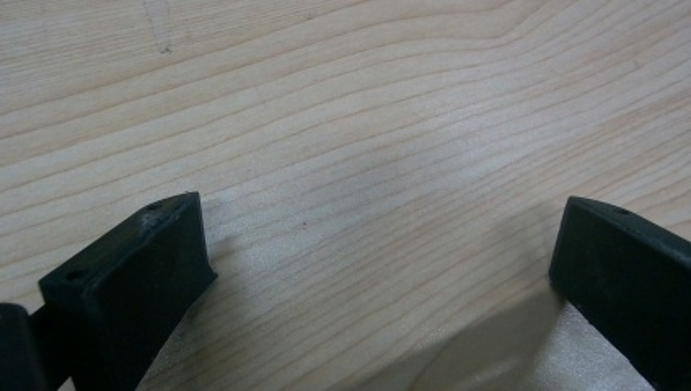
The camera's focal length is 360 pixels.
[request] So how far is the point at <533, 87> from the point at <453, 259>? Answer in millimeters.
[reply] 71 millimeters
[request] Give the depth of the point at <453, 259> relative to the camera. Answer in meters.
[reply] 0.099 meters
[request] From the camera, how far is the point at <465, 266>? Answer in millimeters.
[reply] 98 millimeters
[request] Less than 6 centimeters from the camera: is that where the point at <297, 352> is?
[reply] no
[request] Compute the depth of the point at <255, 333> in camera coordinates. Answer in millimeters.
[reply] 92 millimeters
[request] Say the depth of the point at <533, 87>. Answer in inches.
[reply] 4.9 inches
